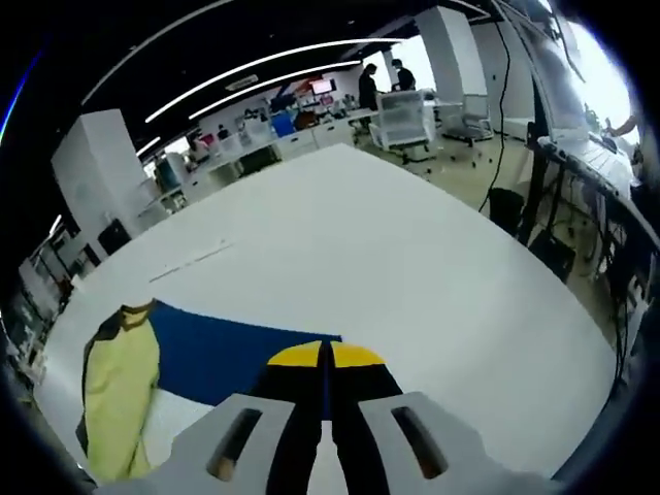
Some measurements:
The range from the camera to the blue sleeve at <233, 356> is 22.2 cm.
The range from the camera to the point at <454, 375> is 14.3 cm.
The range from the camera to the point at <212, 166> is 205.6 cm.
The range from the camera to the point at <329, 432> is 13.7 cm.
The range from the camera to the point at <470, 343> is 16.0 cm.
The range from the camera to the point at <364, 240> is 33.1 cm.
